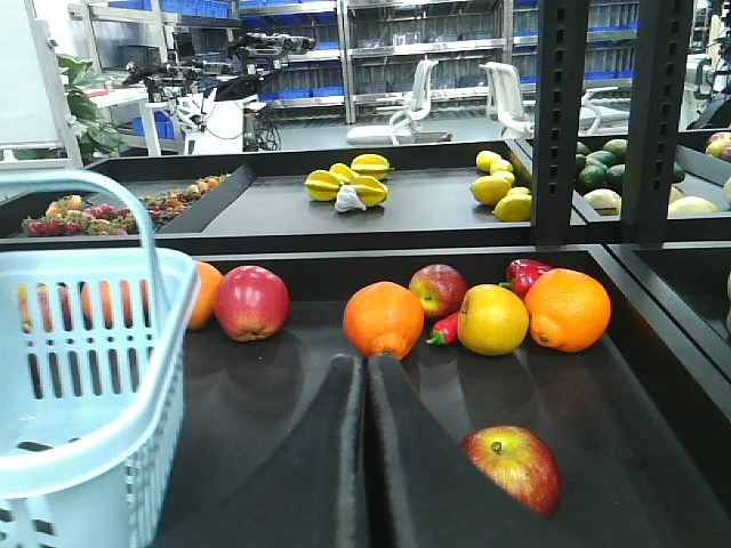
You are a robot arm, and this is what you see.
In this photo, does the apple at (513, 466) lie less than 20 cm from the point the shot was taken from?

nope

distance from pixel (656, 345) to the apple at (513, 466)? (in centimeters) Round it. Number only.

26

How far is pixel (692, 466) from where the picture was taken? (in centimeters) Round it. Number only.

48

